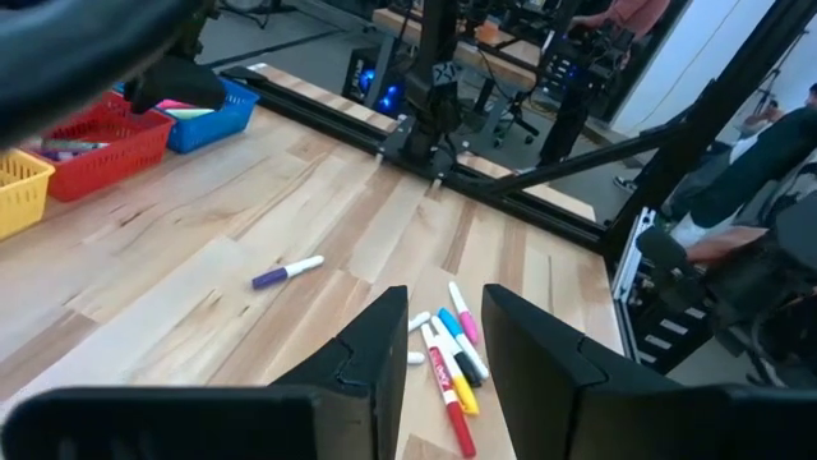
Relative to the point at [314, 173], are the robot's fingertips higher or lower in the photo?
lower

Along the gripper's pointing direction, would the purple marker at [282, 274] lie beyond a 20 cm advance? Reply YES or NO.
YES

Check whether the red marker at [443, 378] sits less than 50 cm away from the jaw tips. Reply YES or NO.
YES

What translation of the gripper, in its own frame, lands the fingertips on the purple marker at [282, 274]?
left: 14.3 cm, down: 12.8 cm, forward: 28.8 cm

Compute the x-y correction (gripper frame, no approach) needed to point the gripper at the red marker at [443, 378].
right: 1.9 cm, down: 20.5 cm

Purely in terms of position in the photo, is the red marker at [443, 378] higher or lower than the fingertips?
lower

